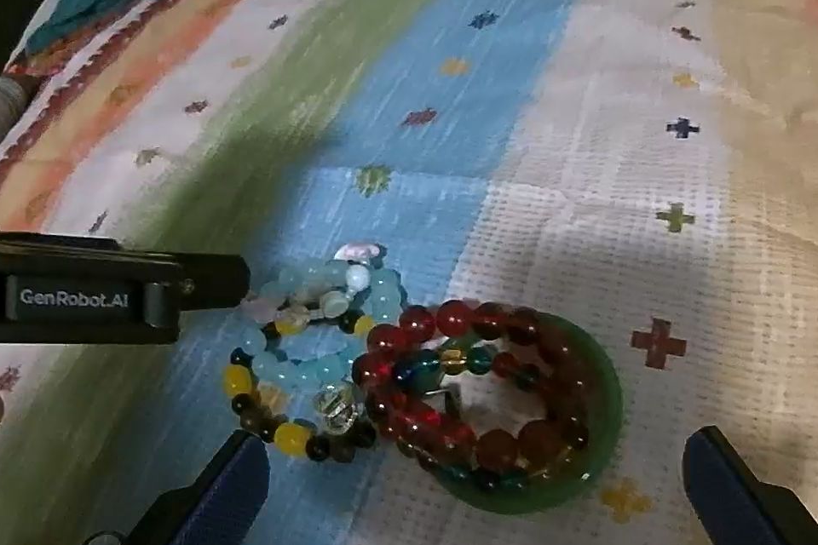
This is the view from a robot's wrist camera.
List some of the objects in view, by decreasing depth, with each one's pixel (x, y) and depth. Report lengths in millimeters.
- light blue bead bracelet: [342, 292], 212 mm
- red bead bracelet: [407, 359], 178 mm
- green bangle: [567, 478], 161 mm

